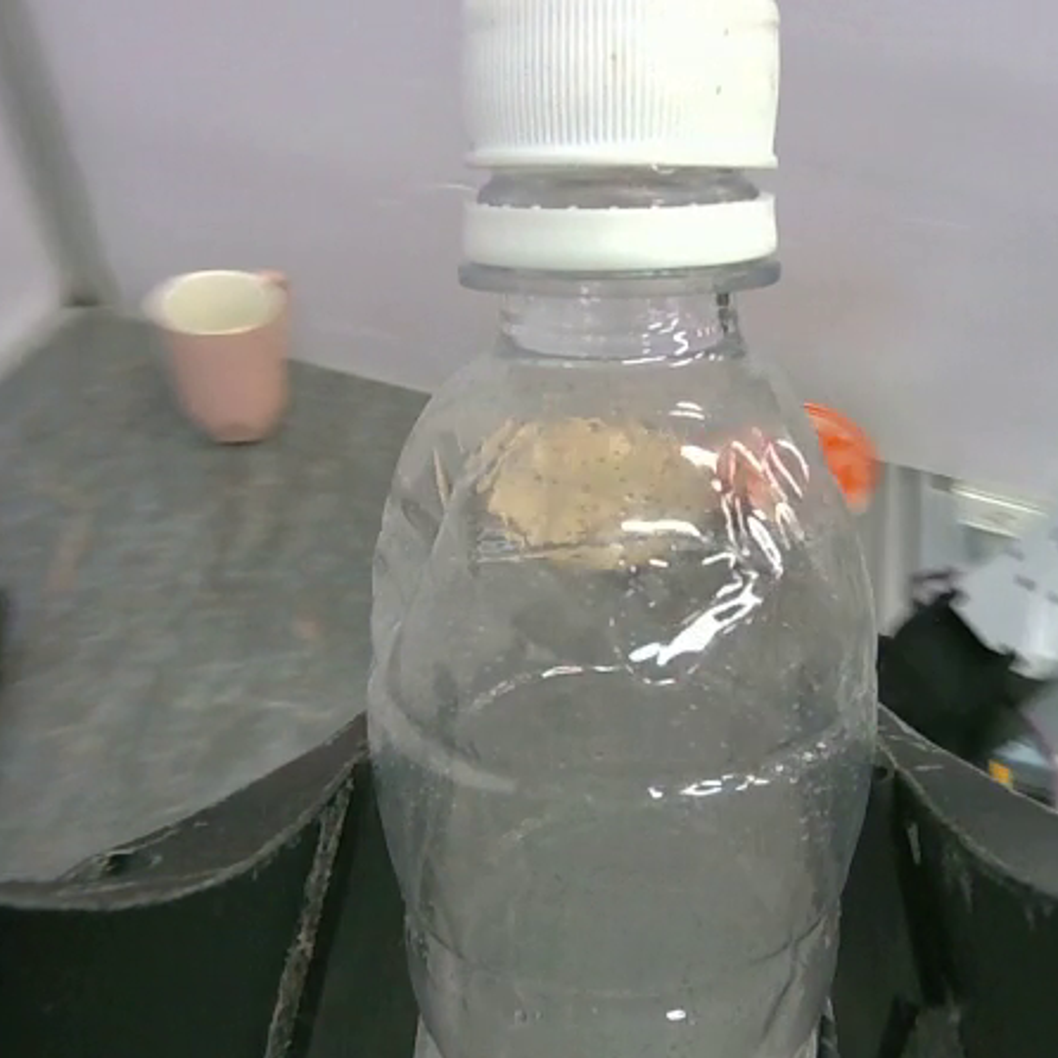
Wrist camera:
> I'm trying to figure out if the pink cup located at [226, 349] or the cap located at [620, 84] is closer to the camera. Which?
cap
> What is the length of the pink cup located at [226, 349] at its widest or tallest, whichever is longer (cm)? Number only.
12.5
